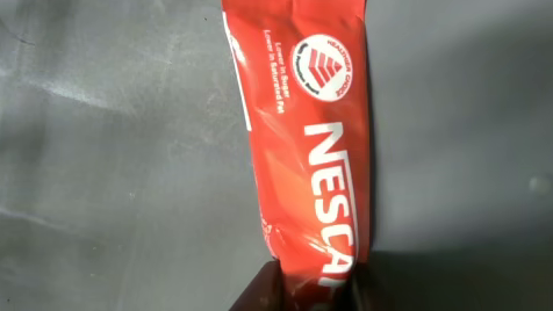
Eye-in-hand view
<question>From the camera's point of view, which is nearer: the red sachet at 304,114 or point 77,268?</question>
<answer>the red sachet at 304,114</answer>
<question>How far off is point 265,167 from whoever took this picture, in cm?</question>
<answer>8.5 centimetres</answer>
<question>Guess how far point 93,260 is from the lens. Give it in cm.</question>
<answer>10.6 centimetres</answer>
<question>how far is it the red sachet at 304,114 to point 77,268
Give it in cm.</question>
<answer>7.5 centimetres</answer>
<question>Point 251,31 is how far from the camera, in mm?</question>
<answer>82 millimetres</answer>
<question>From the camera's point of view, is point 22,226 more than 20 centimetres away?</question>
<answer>no</answer>
